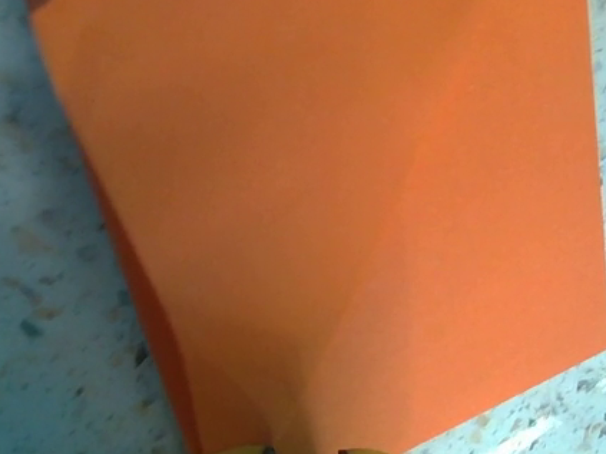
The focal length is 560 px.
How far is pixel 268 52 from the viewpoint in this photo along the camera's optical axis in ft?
0.272

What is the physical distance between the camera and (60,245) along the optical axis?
75 millimetres

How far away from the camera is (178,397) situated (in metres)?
0.083

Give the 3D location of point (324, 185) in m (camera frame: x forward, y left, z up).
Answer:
(0.089, -0.003, 0.006)

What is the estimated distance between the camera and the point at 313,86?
0.283 ft

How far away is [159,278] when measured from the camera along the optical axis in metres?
0.080

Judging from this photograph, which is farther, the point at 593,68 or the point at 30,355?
the point at 593,68

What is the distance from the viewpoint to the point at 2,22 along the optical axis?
0.227ft

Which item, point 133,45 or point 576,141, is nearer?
point 133,45

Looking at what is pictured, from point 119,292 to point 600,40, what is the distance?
0.325ft

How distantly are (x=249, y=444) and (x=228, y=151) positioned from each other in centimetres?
4.7

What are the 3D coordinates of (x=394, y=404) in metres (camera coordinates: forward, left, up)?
(0.100, -0.017, -0.032)

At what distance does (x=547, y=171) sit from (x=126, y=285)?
80mm

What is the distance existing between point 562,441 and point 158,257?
0.097m

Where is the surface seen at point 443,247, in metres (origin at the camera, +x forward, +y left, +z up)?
(0.100, -0.025, -0.004)

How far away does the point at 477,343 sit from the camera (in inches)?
4.17

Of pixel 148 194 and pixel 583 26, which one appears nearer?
pixel 148 194

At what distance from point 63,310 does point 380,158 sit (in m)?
0.054

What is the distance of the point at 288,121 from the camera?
85 millimetres

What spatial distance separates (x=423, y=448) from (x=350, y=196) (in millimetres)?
51

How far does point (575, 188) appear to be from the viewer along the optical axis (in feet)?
0.365
